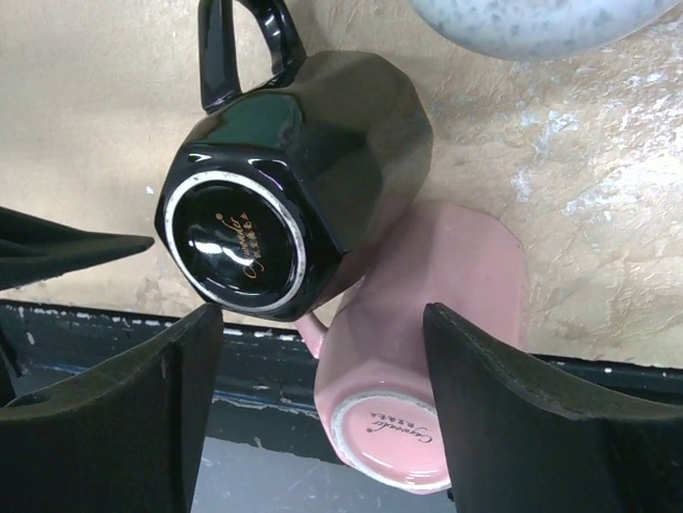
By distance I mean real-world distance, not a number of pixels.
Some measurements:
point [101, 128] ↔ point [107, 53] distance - 4.5 cm
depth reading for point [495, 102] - 19.9 cm
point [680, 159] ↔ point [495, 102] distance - 7.6 cm
